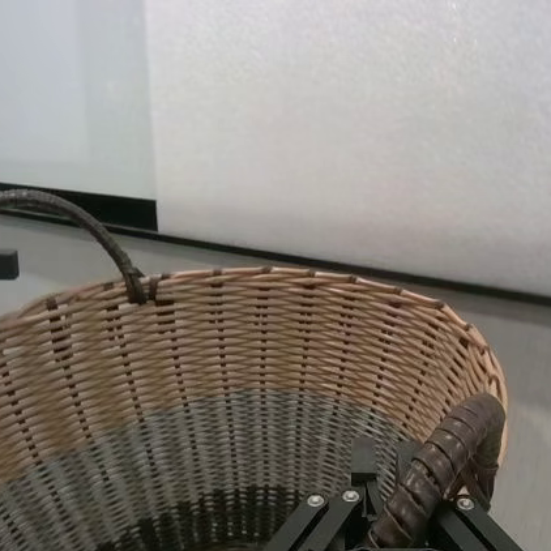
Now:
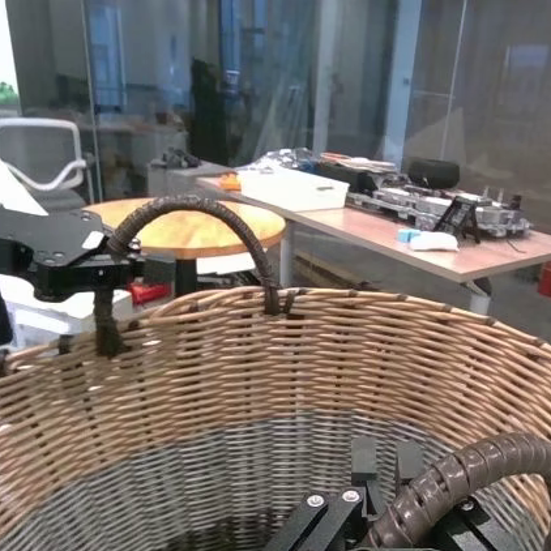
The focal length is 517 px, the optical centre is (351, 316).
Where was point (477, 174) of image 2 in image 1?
hidden
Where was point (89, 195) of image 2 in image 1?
out of view
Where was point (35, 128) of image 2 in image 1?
out of view
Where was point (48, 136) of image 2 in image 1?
out of view
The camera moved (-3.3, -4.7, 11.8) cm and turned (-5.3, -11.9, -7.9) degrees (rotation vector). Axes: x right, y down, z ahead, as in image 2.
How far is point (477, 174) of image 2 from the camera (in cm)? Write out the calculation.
Match in image 1: hidden, so can't triangulate
Depth by eye ≈ 203.5 cm
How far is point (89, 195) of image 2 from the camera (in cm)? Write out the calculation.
Match in image 1: out of view, so can't triangulate
Depth by eye ≈ 300.9 cm
